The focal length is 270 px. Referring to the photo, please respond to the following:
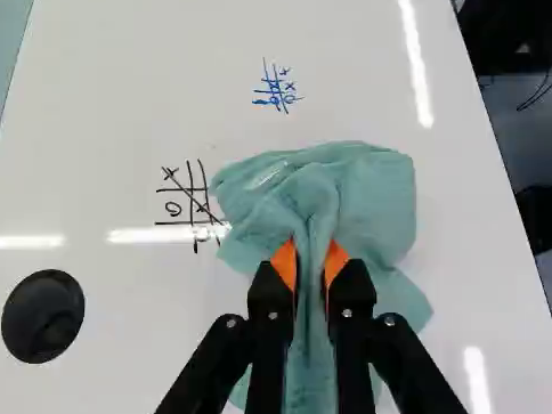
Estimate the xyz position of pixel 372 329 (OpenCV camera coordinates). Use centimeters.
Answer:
(4.4, 5.6, 12.0)

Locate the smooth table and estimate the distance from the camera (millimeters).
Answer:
(104, 103), 365 millimeters

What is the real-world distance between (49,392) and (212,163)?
0.274m

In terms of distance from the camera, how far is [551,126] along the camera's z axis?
1.064m

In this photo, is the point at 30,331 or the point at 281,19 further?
the point at 281,19

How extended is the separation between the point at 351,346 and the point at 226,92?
325mm

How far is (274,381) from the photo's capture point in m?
0.099

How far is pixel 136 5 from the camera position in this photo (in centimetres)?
40.5

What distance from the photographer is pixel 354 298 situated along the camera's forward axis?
0.418ft

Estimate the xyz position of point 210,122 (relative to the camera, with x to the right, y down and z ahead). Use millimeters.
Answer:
(-78, -102, 339)

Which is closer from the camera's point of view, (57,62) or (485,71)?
(57,62)

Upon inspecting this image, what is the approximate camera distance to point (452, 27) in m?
0.334

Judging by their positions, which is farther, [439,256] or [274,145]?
[274,145]

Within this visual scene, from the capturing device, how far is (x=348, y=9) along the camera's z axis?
0.361 meters

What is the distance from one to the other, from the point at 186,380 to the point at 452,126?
34.9cm

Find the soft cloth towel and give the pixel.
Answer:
(372, 194)

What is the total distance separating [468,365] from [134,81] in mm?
495

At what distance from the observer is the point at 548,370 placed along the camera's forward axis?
224 millimetres

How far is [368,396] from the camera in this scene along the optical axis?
0.090 metres

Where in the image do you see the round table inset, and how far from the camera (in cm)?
(41, 315), 30.1 cm
